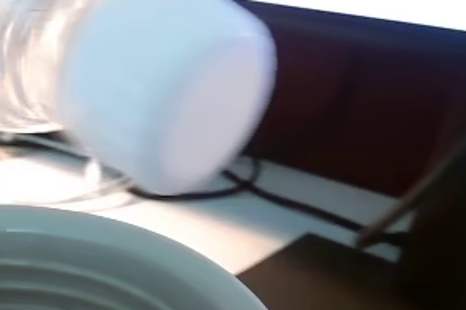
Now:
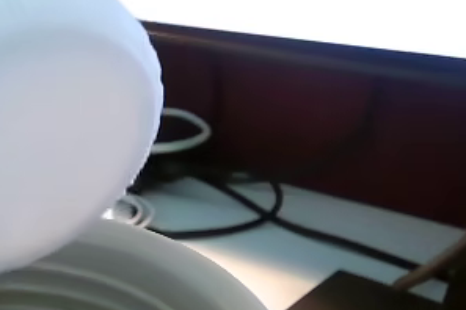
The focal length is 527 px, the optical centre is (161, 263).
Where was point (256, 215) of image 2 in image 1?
[235, 184]
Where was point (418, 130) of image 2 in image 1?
[388, 113]
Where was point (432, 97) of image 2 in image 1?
[403, 83]
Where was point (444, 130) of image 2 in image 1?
[412, 114]
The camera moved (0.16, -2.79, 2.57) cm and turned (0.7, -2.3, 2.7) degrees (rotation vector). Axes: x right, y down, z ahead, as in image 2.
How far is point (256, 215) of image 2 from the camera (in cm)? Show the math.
Match in image 1: (235, 184)
Lens distortion: small
Corrected for the turn = (235, 184) rotated by (-0.7, 2.3, -2.7) degrees = (253, 186)
Disparity in y = 186 - 215 = -29 px
Pixels from centre = 186 - 263 = -77 px
Depth = (focal length * move down - pixels from centre * move ahead) / disparity = (527 * (-2.79) - (-77) * 2.57) / (-29) = (-1470.33 - (-197.89)) / (-29) = -1272.44 / (-29) = 43.9 cm
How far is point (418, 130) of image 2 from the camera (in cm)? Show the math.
Match in image 1: (388, 113)
Lens distortion: small
Corrected for the turn = (388, 113) rotated by (-0.7, 2.3, -2.7) degrees = (405, 106)
Disparity in y = 106 - 130 = -24 px
Pixels from centre = 106 - 263 = -157 px
Depth = (focal length * move down - pixels from centre * move ahead) / disparity = (527 * (-2.79) - (-157) * 2.57) / (-24) = (-1470.33 - (-403.49)) / (-24) = -1066.84 / (-24) = 44.5 cm
